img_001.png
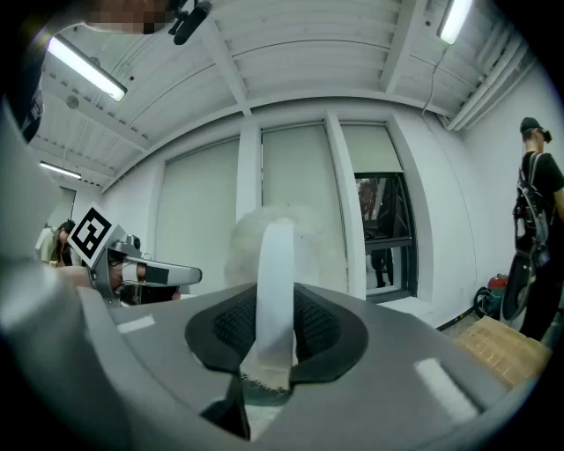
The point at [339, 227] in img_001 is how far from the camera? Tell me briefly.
Close to 1.21 metres.
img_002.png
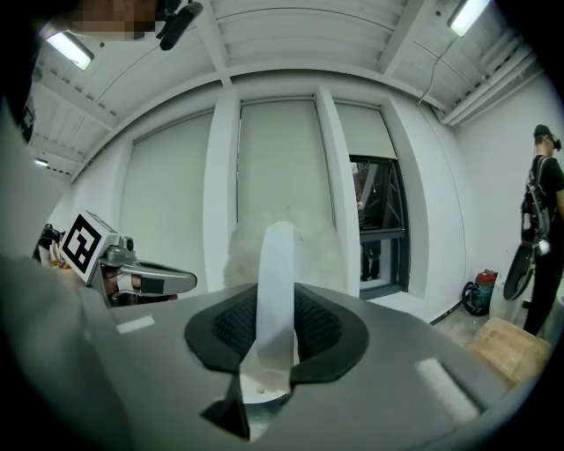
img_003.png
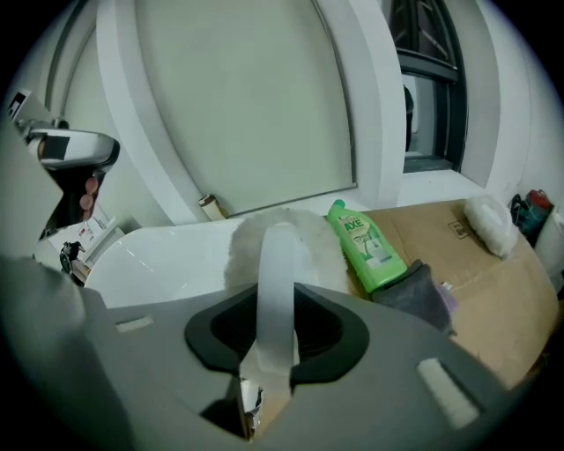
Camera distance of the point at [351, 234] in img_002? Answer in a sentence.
The point at [351, 234] in img_002 sits about 0.85 metres away.
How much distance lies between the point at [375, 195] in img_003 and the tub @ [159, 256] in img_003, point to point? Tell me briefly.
Approximately 1.24 metres.
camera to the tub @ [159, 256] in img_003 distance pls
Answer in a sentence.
The tub @ [159, 256] in img_003 sits about 0.69 metres away.
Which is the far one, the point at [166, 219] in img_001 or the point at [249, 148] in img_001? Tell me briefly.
The point at [166, 219] in img_001, by depth.
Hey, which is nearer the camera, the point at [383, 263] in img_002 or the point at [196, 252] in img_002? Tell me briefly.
The point at [196, 252] in img_002, it seems.
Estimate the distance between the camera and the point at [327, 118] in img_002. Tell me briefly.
Around 0.96 metres.
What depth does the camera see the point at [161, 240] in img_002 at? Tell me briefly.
1.10 metres from the camera.
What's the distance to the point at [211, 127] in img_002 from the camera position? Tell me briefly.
1.01 metres from the camera.
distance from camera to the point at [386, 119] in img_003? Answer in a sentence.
That's 0.26 metres.
